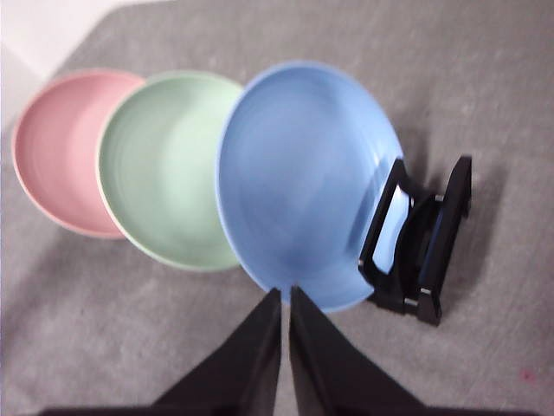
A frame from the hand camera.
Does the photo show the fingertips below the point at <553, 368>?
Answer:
No
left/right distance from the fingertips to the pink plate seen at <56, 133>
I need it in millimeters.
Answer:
Left: 257 millimetres
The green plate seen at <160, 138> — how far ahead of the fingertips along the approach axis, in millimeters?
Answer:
282 millimetres
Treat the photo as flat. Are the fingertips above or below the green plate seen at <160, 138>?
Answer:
Below
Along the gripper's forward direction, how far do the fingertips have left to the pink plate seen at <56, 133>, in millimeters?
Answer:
340 millimetres
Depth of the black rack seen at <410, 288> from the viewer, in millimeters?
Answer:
329 millimetres
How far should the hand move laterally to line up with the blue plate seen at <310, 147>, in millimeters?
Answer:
Right: 23 millimetres
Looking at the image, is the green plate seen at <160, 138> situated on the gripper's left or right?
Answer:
Left
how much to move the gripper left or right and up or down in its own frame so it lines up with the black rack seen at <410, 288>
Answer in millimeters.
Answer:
Right: 106 millimetres; down: 111 millimetres
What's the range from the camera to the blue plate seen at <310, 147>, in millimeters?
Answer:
339 millimetres
